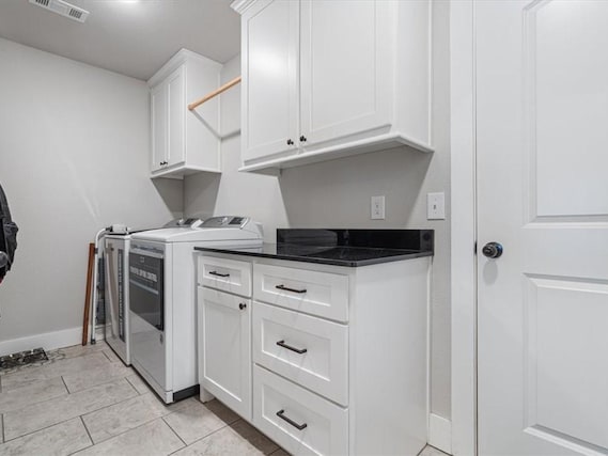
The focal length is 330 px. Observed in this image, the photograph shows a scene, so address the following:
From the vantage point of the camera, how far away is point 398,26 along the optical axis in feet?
4.24

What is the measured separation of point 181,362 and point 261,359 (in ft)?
2.29

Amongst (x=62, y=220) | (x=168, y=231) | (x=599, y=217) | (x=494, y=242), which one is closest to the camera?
(x=599, y=217)

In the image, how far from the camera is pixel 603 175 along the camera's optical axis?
1139 millimetres

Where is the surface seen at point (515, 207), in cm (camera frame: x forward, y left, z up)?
(131, -82, 8)

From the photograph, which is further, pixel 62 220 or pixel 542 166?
pixel 62 220

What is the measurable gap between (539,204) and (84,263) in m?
3.22

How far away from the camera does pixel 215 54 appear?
268 centimetres

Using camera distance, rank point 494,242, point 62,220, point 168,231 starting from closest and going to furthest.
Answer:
point 494,242
point 168,231
point 62,220

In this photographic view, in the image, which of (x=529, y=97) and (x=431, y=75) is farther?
(x=431, y=75)

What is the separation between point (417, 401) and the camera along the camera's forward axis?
1.45 meters

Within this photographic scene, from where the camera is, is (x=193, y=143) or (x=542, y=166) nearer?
(x=542, y=166)

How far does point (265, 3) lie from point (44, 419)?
2508 millimetres

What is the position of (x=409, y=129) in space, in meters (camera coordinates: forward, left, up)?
(1.38, -0.44, 0.41)

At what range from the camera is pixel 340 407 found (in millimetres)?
1122

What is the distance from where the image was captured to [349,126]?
142 centimetres

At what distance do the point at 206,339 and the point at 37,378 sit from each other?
52.6 inches

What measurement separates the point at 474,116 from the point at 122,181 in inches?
114

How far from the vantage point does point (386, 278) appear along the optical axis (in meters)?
1.25

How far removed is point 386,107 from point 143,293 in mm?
1757

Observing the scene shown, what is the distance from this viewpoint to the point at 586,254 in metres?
1.17

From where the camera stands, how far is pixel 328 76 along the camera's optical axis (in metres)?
1.49

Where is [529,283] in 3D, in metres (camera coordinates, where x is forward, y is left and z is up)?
(1.29, -0.85, -0.21)
